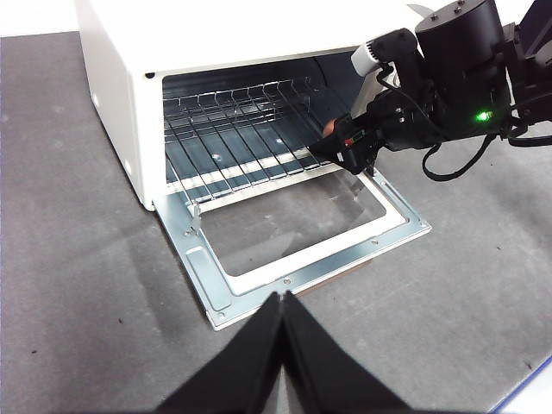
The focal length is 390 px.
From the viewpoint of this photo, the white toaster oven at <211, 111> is 22.0 inches away.
